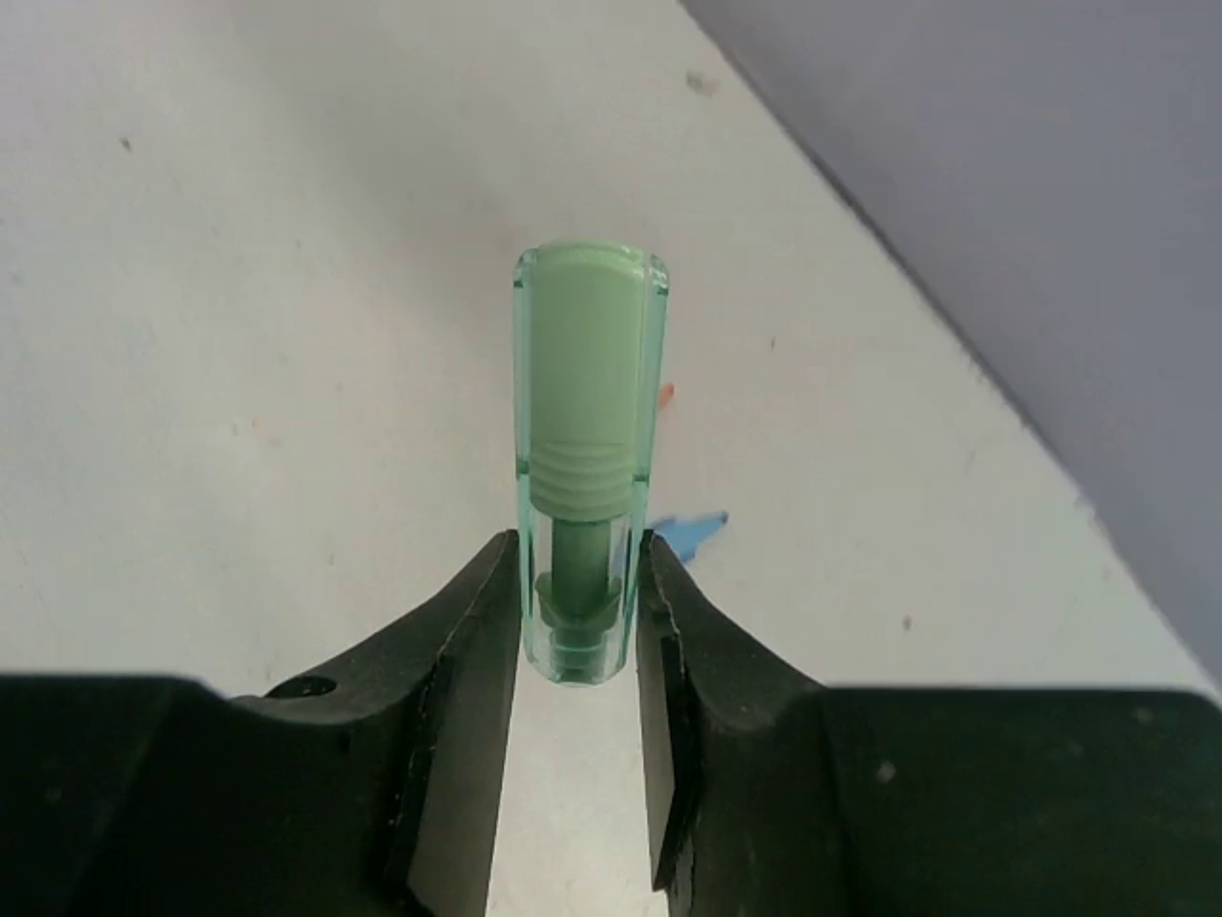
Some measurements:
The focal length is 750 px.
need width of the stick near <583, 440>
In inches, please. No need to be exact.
about 1 inch

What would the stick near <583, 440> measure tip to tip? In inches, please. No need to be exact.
about 3 inches

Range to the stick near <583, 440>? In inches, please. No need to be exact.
about 5 inches

